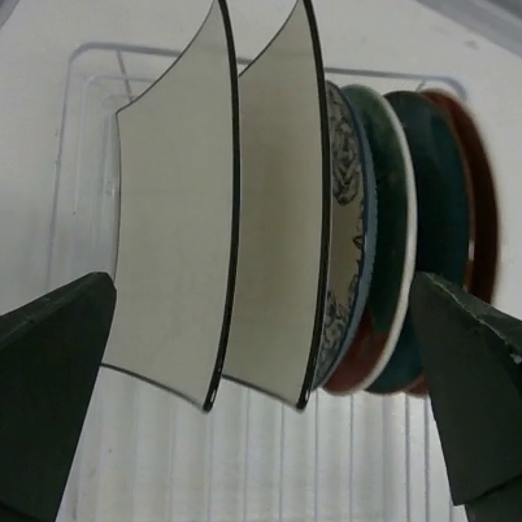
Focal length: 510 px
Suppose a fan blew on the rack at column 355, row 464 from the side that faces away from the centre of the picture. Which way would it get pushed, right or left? left
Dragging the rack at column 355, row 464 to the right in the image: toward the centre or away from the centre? away from the centre
